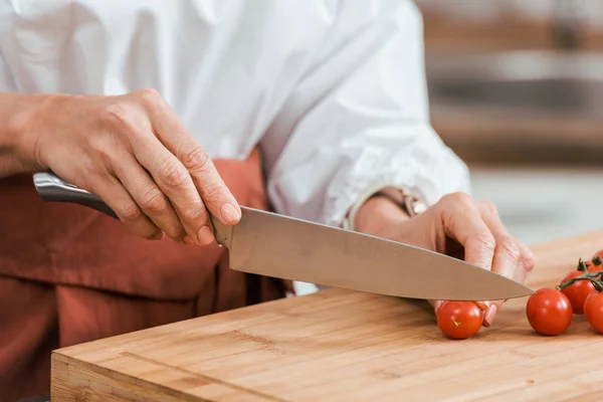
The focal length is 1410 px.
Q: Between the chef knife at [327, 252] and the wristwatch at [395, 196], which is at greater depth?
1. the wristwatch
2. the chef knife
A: 1
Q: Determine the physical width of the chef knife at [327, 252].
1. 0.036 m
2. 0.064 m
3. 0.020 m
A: 1
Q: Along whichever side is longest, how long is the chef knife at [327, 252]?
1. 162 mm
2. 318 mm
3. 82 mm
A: 2
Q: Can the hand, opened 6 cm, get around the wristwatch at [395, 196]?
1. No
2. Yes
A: 2
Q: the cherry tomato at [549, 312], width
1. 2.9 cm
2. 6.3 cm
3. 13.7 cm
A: 1
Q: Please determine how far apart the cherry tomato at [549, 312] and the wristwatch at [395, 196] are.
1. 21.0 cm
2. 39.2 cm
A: 1
